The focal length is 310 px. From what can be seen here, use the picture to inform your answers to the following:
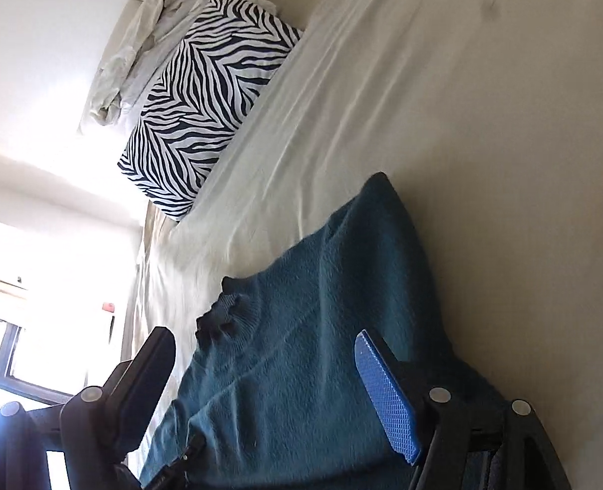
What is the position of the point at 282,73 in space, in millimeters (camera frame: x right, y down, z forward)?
(-27, -308, 490)

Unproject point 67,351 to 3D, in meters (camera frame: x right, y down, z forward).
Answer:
(-2.233, 1.032, 2.193)

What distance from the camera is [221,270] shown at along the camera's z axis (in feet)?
1.401

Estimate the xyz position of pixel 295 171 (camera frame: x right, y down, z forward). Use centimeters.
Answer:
(-0.5, -8.1, 33.4)

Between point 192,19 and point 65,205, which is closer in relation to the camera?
point 192,19

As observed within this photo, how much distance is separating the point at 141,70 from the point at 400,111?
2.351 feet

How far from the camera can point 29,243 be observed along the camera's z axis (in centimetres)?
171.1

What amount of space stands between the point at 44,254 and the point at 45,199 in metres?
0.470

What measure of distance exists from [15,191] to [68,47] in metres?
1.391

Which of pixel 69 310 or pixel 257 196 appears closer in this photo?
pixel 257 196

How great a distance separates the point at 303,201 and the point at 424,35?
0.668 ft

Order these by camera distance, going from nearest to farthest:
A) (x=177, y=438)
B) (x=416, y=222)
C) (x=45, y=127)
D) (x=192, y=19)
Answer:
(x=416, y=222) → (x=177, y=438) → (x=192, y=19) → (x=45, y=127)

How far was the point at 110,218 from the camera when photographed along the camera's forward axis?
2.256 metres

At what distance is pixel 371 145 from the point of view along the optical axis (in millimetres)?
240

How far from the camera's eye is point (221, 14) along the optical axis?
0.515 meters

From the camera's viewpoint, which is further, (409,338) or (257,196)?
(257,196)

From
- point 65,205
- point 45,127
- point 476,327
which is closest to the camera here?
point 476,327

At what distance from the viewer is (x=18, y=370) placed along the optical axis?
1.737 metres

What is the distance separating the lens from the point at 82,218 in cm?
211.8

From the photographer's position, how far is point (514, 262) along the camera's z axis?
12.5 centimetres

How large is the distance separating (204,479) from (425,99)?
0.440 metres

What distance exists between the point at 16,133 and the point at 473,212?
260.1cm

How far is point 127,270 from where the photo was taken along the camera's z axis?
228.8 cm
